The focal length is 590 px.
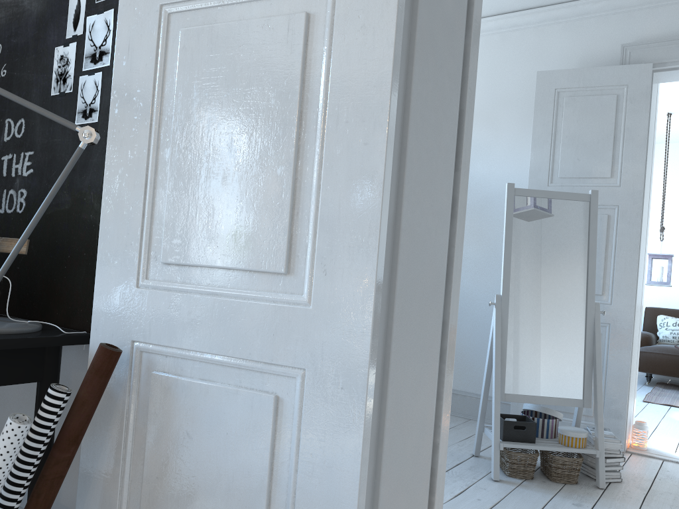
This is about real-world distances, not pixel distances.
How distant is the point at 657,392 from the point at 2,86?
19.7 ft

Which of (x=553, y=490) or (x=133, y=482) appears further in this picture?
(x=553, y=490)

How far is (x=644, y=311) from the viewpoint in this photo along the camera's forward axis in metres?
7.10

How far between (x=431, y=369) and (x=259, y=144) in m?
0.57

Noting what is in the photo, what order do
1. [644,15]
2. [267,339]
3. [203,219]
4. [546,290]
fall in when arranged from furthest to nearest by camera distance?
[644,15] > [546,290] > [203,219] > [267,339]

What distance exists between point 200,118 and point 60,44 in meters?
0.76

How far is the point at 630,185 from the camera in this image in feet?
11.6

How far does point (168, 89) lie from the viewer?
48.9 inches

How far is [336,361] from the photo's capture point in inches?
40.9

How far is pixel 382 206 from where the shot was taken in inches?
40.0

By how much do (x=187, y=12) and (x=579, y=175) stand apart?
9.96 ft

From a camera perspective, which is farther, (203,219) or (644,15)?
(644,15)

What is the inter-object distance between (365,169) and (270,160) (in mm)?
197

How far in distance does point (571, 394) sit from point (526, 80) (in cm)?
219

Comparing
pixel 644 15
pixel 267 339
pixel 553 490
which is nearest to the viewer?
pixel 267 339

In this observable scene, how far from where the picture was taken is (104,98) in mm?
1522

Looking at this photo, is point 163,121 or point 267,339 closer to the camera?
point 267,339

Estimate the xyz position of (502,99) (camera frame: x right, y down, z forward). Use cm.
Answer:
(114, -116, 412)

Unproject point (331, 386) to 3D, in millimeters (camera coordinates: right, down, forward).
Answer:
(-15, 214, 1040)

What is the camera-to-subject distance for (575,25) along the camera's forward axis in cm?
387

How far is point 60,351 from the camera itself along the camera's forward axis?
1.35 meters

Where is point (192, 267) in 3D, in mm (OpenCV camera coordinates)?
(-298, 4, 1193)

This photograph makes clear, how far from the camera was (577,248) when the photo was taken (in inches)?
122
